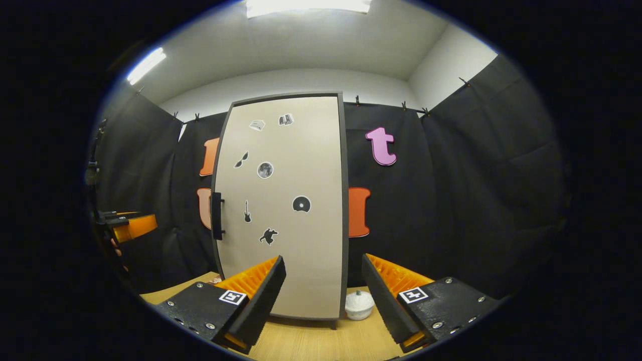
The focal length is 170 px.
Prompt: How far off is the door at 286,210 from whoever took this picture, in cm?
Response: about 37 centimeters

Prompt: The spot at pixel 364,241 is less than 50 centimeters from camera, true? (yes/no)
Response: no

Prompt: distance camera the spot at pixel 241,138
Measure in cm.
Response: about 41 centimeters

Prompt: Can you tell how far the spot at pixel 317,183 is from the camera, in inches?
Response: about 15 inches

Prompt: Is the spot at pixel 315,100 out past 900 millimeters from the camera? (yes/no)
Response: no

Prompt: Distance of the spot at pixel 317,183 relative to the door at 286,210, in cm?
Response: about 11 centimeters

